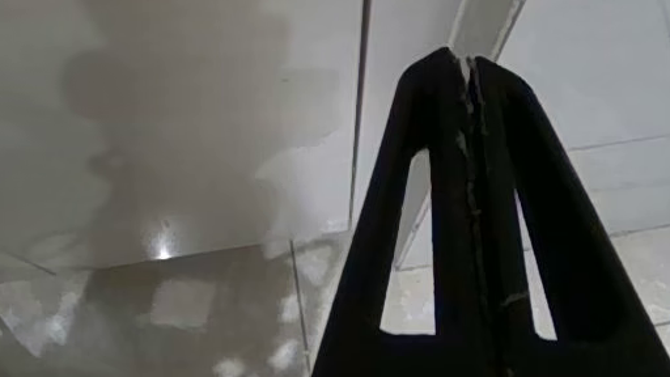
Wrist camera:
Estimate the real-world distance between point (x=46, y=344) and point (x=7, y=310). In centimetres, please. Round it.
6 centimeters
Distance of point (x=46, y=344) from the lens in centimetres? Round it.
106 centimeters
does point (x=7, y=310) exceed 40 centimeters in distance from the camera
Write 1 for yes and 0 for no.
1
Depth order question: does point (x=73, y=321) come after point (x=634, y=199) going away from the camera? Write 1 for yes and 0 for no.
1
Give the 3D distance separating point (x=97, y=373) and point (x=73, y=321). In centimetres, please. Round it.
7 centimeters
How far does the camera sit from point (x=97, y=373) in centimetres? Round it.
106 centimeters
